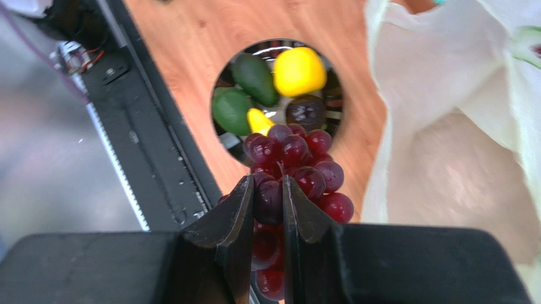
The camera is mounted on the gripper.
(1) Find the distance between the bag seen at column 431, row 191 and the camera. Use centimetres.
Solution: 42.6 centimetres
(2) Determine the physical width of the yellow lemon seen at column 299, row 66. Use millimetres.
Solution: 78 millimetres
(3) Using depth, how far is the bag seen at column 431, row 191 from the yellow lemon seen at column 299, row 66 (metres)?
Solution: 0.283 metres
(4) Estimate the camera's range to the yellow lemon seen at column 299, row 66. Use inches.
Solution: 15.7 inches
